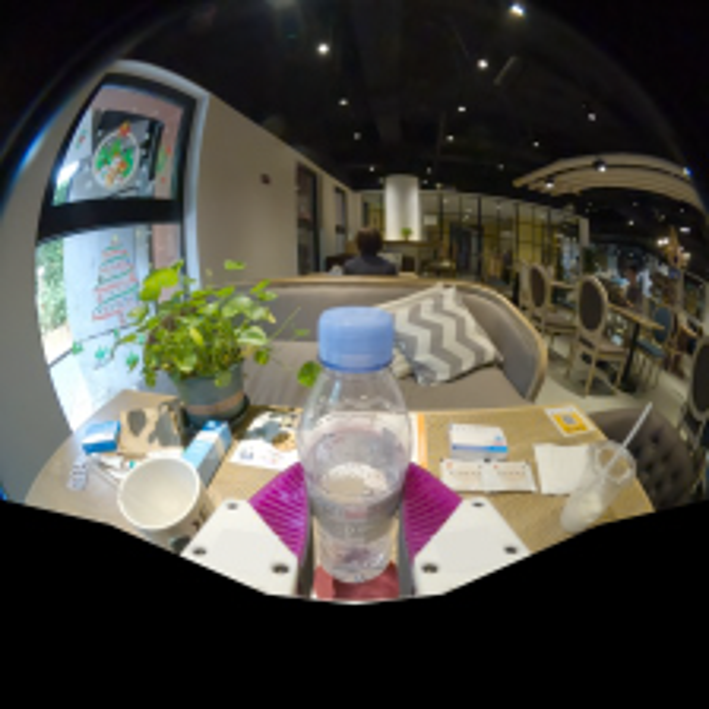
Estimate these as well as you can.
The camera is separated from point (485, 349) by 109.1 centimeters.
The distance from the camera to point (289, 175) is 282.6 centimeters.
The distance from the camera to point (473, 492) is 31.3 centimeters.
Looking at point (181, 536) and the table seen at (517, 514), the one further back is the table seen at (517, 514).
